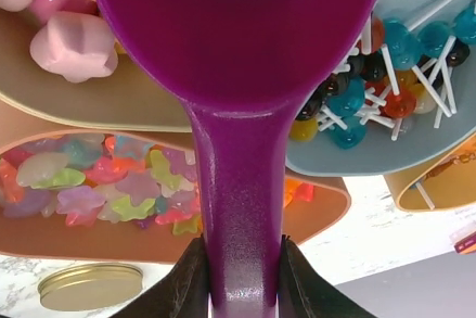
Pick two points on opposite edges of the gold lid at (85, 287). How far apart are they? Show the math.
Actual size ≈ 8.3 cm
Opposite edges: (38, 292), (143, 282)
Size in pixels = √((143 − 38)² + (292 − 282)²) = 105 px
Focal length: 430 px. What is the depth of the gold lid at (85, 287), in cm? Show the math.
Distance = focal length × actual size / size in pixels = 430 × 8.3 / 105 = 34.0 cm
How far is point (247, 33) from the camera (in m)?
0.09
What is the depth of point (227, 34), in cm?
8.5
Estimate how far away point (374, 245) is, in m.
0.48
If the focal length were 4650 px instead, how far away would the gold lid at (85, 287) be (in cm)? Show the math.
Distance = focal length × actual size / size in pixels = 4650 × 8.3 / 105 = 367.6 cm
